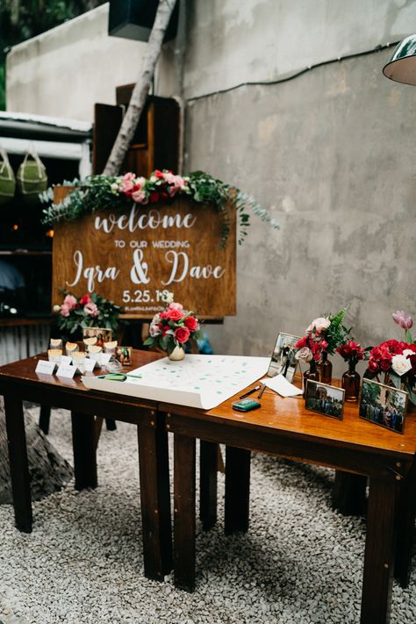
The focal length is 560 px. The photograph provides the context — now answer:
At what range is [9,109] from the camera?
7.98m

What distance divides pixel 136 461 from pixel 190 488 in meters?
1.54

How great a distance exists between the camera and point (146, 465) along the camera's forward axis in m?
2.42

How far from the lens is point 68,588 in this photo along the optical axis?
8.01ft

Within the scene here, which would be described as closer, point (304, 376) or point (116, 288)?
point (304, 376)

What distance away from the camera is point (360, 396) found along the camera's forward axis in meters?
2.34

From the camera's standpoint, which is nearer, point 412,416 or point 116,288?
point 412,416

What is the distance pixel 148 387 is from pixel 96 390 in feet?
1.00

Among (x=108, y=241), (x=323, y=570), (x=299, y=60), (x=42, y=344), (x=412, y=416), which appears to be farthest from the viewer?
(x=42, y=344)

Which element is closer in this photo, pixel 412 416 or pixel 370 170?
pixel 412 416

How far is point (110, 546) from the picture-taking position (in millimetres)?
2773

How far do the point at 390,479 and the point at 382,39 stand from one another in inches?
111

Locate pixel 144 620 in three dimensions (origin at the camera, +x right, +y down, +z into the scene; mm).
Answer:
(-257, 1245, 2256)

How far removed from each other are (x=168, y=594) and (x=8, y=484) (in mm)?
1296

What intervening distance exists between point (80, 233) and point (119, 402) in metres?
1.36

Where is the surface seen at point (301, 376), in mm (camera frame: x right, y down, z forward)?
(445, 309, 2664)

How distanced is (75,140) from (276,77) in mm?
2044

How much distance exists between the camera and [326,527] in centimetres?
298

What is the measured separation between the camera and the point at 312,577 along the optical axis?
2553mm

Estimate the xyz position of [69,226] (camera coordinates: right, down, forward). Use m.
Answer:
(-0.84, -0.51, 3.38)

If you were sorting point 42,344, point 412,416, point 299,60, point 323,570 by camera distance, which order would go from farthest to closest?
point 42,344
point 299,60
point 323,570
point 412,416

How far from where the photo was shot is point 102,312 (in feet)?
11.0

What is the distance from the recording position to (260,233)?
4.54m
